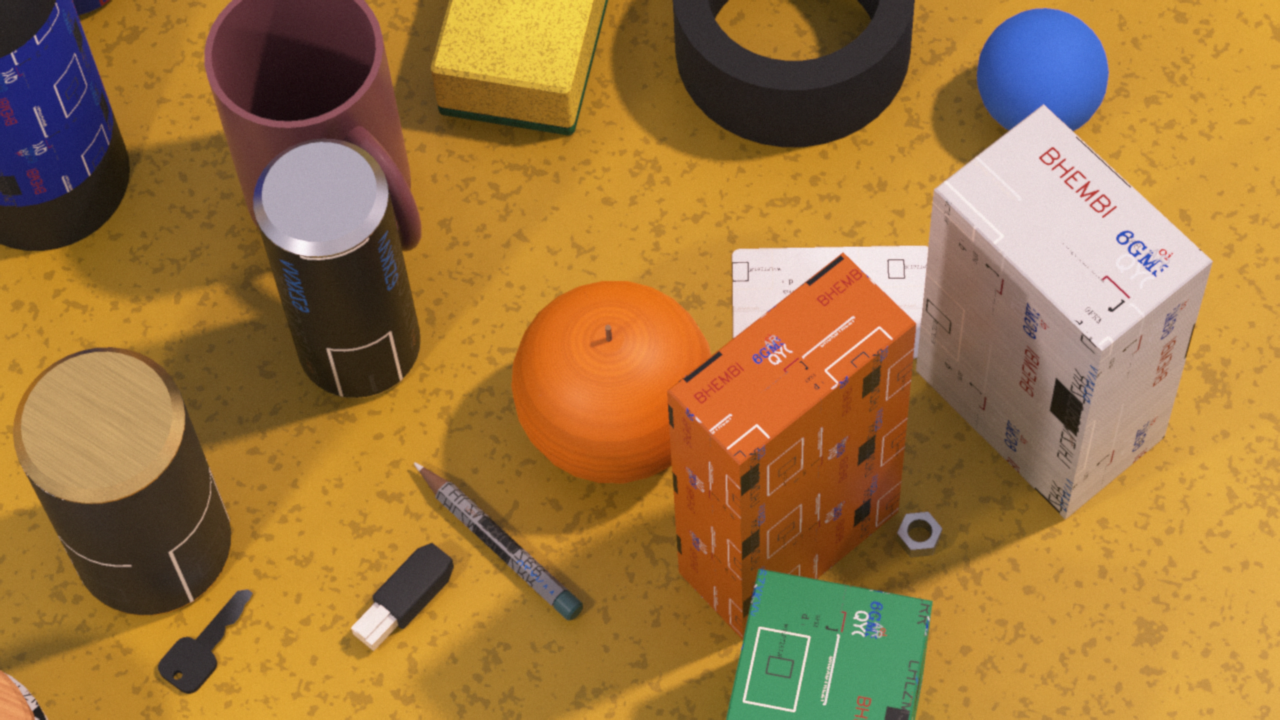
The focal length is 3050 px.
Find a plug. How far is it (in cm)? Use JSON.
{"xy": [404, 594], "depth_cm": 124.1}
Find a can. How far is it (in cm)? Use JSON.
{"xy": [338, 266], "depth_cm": 118.9}
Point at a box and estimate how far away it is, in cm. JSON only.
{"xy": [1057, 309], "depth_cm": 113.1}
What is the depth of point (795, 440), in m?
1.111
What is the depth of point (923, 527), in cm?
126.0
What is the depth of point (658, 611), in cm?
124.8
